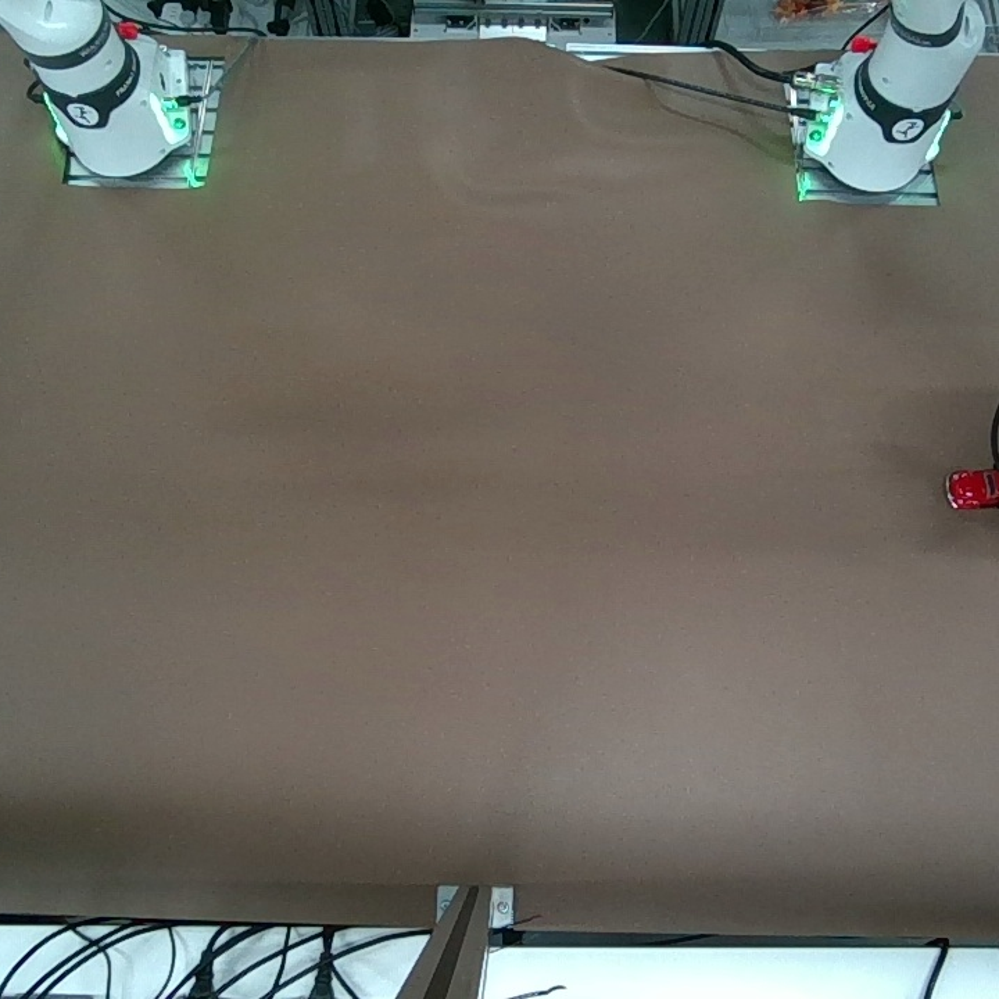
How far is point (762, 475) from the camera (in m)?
1.109
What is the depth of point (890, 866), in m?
0.975
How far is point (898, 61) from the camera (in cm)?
107.8
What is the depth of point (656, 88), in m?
1.291
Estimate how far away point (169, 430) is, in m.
1.137
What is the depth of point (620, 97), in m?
1.270
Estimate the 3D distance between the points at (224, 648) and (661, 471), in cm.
56.4
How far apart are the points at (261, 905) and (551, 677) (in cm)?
39.4
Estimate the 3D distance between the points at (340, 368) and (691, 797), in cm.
66.8
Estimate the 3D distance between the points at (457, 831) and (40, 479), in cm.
65.8
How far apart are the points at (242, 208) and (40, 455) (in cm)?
42.2
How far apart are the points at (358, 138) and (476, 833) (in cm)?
92.9
